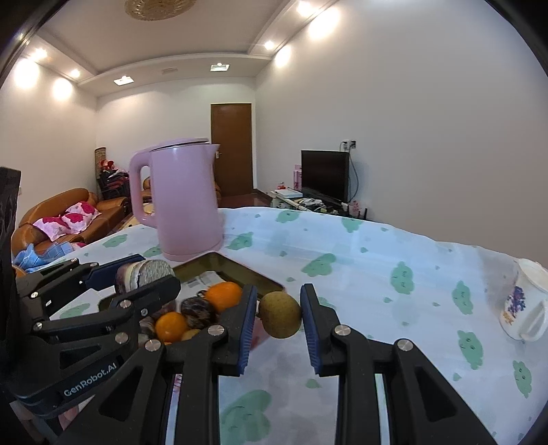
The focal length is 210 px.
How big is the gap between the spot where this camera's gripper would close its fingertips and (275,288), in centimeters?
11.5

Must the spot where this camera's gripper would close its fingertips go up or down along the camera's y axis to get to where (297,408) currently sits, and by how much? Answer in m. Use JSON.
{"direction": "down", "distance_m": 0.111}

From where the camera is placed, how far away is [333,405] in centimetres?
13.4

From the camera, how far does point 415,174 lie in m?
1.14

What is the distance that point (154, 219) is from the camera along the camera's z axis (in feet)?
1.25

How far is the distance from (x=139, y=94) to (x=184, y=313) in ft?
15.96

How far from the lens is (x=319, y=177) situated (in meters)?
2.00

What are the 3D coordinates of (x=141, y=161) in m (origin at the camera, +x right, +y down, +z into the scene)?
(-0.268, -0.149, 0.336)

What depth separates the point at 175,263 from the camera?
368 mm

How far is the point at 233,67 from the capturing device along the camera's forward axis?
3.06 metres

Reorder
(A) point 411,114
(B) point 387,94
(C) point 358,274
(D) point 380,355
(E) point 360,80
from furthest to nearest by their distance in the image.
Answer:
(E) point 360,80 > (B) point 387,94 > (A) point 411,114 > (C) point 358,274 > (D) point 380,355

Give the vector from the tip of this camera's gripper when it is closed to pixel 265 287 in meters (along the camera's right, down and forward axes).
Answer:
(-0.015, 0.027, 0.127)

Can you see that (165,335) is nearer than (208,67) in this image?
Yes

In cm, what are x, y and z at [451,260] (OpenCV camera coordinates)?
(30.3, 4.2, 27.1)

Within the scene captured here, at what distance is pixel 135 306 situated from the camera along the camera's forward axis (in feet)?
0.31

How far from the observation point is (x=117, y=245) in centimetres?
38.9

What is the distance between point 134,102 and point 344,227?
189.51 inches

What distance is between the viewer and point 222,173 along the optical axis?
4.17m

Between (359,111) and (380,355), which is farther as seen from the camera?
(359,111)

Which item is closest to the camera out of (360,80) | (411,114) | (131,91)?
(411,114)

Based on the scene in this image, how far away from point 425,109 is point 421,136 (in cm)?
20.1

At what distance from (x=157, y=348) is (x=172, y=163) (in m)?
0.34

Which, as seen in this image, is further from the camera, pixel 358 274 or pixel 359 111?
pixel 359 111

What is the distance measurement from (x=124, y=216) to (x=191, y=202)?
10.466 ft

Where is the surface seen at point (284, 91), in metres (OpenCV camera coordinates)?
(0.111, -2.140, 2.581)

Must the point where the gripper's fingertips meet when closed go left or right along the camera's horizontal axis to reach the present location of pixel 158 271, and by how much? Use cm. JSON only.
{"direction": "left", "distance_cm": 8.6}

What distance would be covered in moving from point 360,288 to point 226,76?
4843 millimetres
